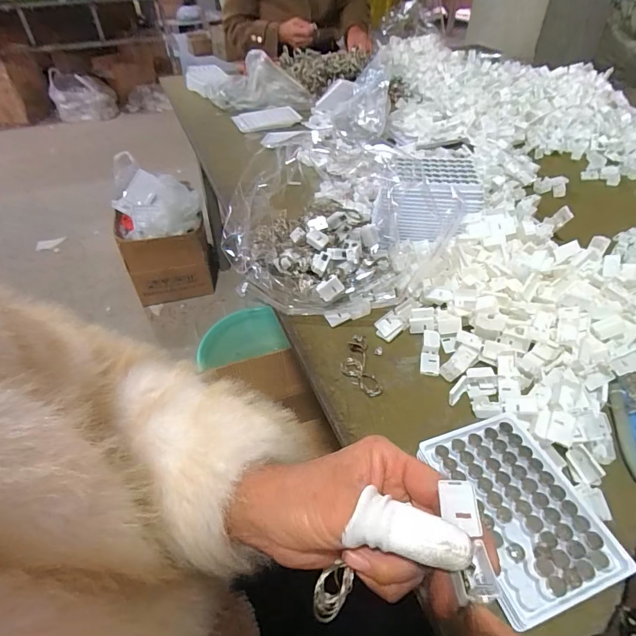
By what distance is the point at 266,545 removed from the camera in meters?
0.23

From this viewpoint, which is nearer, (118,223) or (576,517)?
(576,517)

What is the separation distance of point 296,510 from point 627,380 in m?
0.35

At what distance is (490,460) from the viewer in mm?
319

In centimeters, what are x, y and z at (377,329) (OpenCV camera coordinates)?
(6.7, 1.3, 44.9)

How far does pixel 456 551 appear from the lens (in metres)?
0.19

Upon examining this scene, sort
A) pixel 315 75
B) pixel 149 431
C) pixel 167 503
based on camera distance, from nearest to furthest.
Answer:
pixel 167 503, pixel 149 431, pixel 315 75

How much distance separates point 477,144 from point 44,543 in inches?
34.55

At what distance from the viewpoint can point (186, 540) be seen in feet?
0.77

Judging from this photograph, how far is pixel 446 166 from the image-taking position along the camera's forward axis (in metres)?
0.54

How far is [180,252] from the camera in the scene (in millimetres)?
1417

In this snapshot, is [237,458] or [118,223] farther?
[118,223]

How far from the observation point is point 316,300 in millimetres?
474

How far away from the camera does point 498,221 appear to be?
478 millimetres

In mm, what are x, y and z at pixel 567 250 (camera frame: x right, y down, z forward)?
(281, -76, 446)

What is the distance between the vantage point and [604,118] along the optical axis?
2.745 ft

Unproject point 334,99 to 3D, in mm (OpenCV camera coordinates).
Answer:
(35, -475, 862)

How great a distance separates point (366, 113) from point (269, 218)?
0.40 meters

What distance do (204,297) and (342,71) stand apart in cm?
90.0

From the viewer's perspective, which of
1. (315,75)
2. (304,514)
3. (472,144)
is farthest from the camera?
(315,75)

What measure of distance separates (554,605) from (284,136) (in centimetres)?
86.7

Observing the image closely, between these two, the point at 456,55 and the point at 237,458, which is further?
the point at 456,55

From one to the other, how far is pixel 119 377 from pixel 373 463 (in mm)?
192
